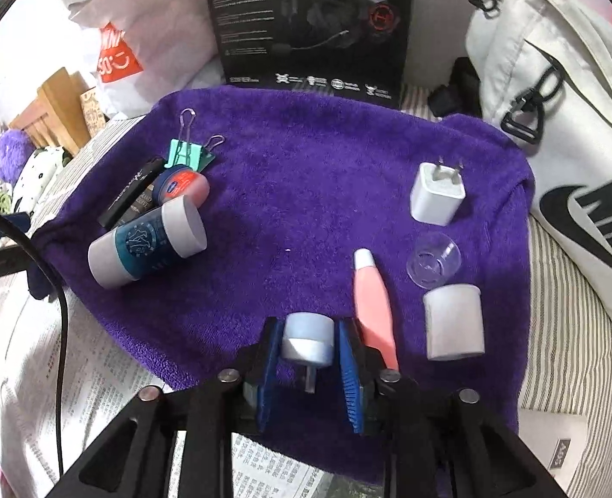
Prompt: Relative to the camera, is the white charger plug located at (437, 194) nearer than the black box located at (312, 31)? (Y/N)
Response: Y

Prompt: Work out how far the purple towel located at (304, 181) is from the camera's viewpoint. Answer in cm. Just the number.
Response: 17.8

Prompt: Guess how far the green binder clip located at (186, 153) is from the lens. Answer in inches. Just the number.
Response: 7.3

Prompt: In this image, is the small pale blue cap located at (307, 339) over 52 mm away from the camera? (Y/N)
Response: Y

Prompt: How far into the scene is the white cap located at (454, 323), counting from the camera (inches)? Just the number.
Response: 3.8

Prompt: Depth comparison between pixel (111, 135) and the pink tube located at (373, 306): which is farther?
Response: pixel (111, 135)

